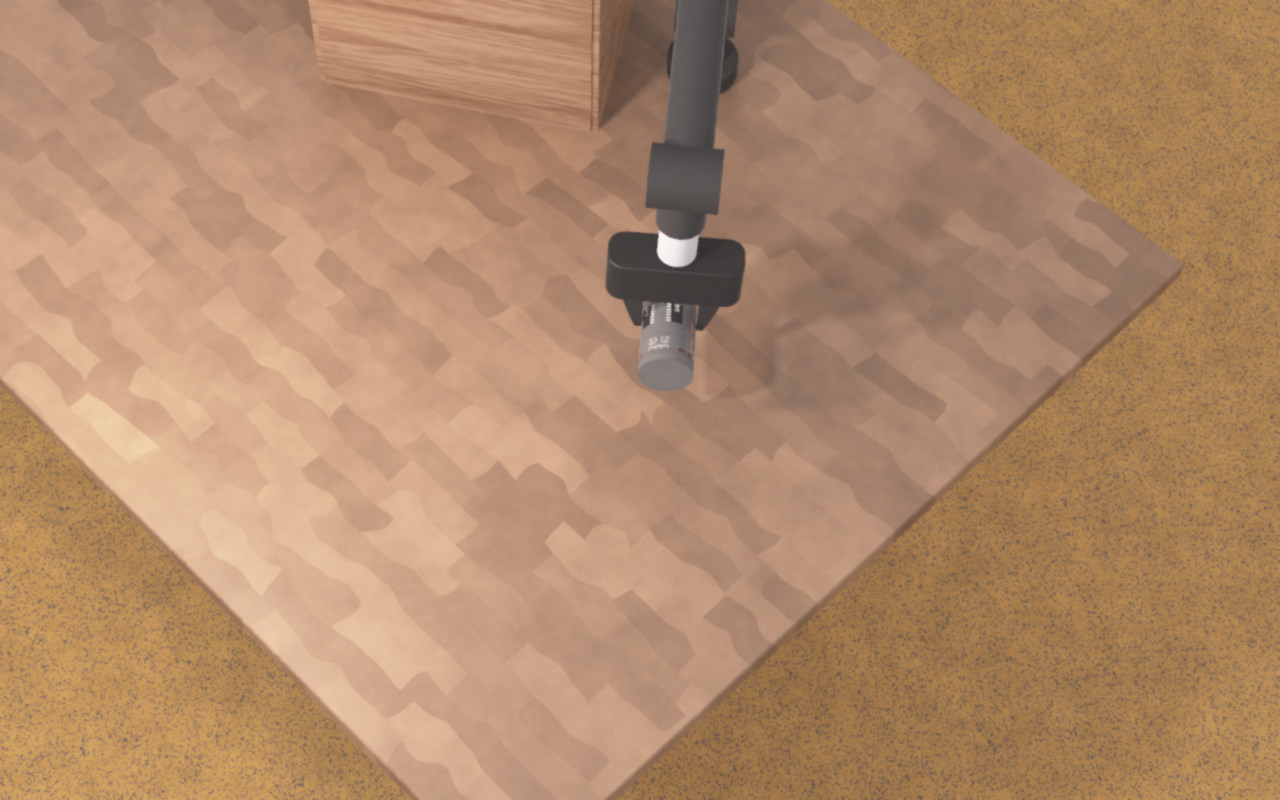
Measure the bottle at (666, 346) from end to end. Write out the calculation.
Physical size ≈ 9.9 cm
Edges: (664, 390), (669, 303)
Apparent size = √((669 − 664)² + (390 − 303)²) = 87 px
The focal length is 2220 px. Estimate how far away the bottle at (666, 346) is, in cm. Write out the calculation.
Depth = focal length × physical size ÷ apparent size = 2220 × 9.9 ÷ 87 = 252.6 cm
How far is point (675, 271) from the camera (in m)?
2.419
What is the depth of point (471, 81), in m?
2.814
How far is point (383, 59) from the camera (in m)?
2.815
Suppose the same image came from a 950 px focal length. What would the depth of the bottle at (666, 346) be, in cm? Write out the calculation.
Depth = focal length × physical size ÷ apparent size = 950 × 9.9 ÷ 87 = 108.1 cm
